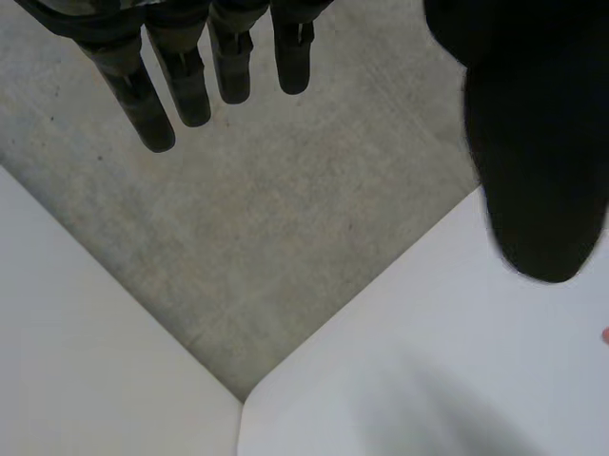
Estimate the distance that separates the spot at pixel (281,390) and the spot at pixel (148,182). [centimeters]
40.2 cm
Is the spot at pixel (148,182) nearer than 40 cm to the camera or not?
no
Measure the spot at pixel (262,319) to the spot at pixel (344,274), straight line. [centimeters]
16.9 cm
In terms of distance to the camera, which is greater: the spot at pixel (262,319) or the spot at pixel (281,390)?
the spot at pixel (262,319)
